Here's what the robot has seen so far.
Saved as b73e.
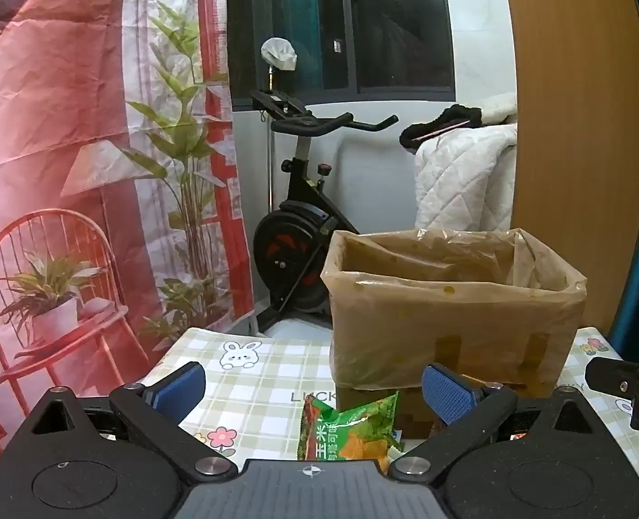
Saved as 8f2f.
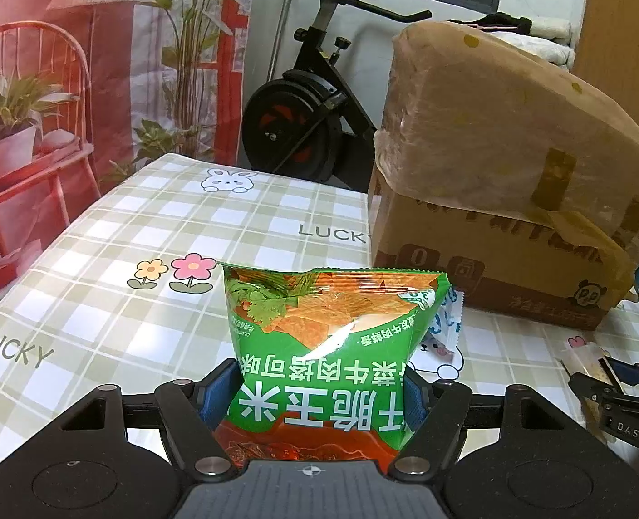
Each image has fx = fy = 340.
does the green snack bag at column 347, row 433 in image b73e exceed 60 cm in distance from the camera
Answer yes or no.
no
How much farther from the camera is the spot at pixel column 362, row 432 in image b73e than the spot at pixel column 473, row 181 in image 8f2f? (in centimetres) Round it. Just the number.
6
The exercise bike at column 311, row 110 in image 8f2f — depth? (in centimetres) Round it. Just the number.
110
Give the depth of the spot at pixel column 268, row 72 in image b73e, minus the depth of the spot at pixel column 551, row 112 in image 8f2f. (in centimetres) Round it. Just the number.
137
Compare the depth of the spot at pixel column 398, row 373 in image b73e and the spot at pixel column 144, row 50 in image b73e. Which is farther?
spot at pixel column 144, row 50 in image b73e
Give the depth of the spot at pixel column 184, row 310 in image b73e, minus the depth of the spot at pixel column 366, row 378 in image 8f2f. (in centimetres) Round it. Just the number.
91
